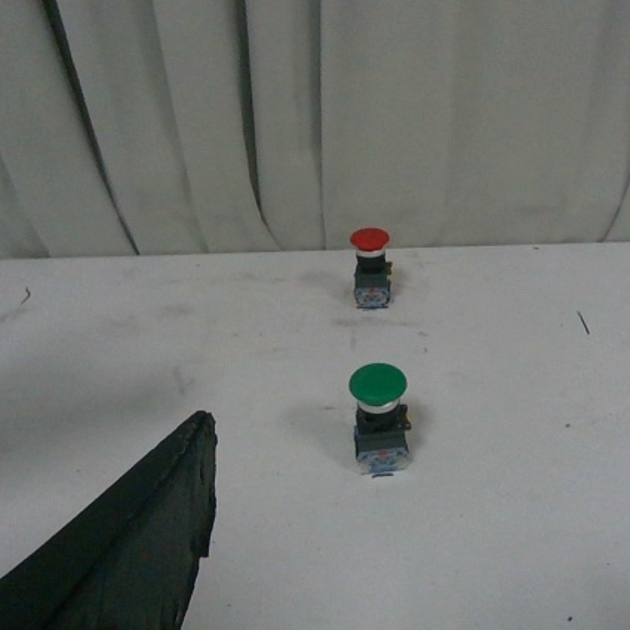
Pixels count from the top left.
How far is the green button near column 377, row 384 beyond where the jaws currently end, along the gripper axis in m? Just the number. 0.230
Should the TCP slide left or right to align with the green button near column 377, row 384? left
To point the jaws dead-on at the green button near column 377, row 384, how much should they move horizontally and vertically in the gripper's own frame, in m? left 0.015, down 0.186
